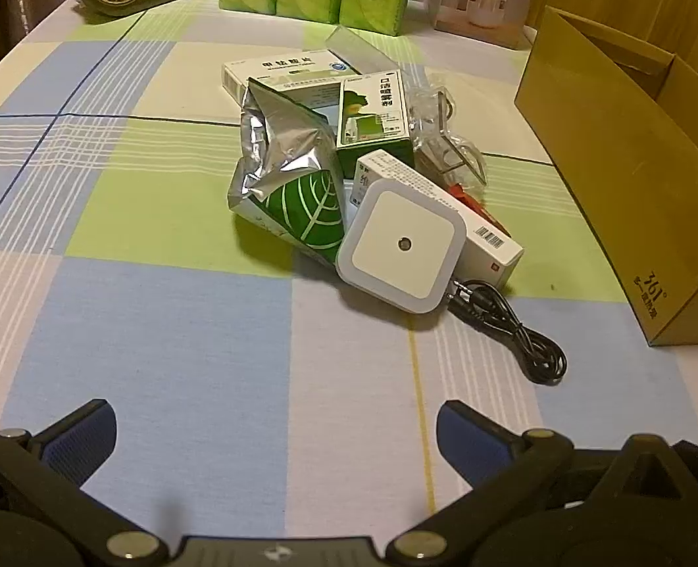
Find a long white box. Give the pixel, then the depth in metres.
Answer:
(479,231), 0.277 metres

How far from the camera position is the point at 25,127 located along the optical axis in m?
0.313

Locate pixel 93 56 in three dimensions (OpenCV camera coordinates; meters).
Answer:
(-0.250, -0.232, 0.401)

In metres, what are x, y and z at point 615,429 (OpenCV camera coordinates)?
(0.163, 0.085, 0.251)

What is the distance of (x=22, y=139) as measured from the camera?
0.305 meters

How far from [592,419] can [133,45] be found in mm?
524

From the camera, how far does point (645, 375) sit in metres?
0.284

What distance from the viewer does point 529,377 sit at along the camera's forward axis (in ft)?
0.860

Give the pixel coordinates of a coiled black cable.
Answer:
(516, 330)

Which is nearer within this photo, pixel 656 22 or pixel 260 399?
pixel 260 399

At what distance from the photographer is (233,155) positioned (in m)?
0.336

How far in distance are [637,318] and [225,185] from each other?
0.313 meters

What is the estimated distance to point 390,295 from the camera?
0.249 metres

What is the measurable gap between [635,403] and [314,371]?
8.25 inches

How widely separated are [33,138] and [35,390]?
224 mm

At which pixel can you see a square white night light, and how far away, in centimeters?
(401, 246), 25.1 centimeters

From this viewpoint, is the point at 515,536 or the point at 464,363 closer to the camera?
the point at 515,536

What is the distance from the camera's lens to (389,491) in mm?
203

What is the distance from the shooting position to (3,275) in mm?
225

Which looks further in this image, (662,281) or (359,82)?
(359,82)

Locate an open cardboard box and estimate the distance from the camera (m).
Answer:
[637, 176], 0.316 m
